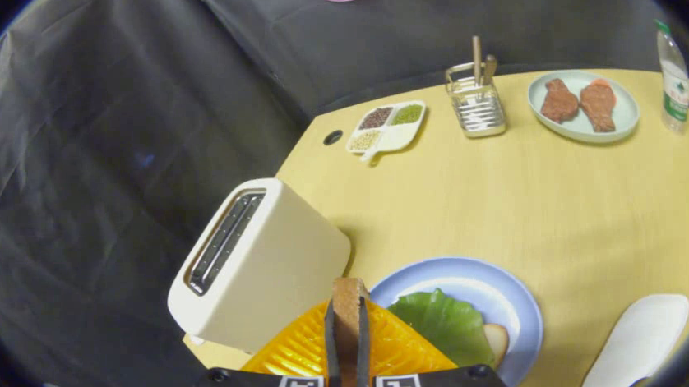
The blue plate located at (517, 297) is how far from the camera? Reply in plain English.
About 20.6 centimetres.
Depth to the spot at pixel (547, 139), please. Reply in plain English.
The camera is 31.8 centimetres from the spot at pixel (547, 139).
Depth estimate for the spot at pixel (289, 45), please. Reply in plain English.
That's 73.9 centimetres.
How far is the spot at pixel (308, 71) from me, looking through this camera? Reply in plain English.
Close to 80.3 centimetres.
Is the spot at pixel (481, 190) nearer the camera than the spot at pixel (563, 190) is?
no
